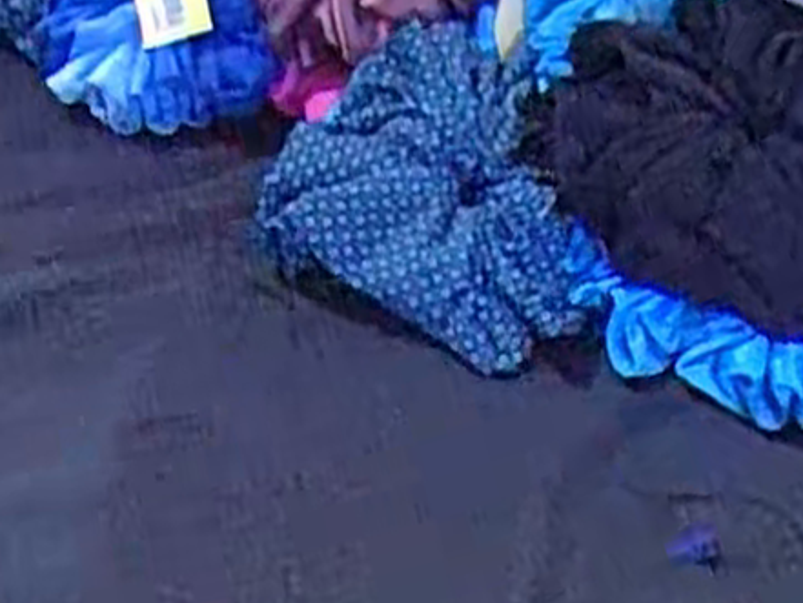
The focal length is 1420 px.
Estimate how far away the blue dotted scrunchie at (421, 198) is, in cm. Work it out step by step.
Endpoints: (458, 21), (458, 359)
Physical size ≈ 12.6 cm
Size in pixels = 359 − 21 = 338 px
Distance from the camera = focal length × physical size / size in pixels = 1420 × 12.6 / 338 = 52.9 cm
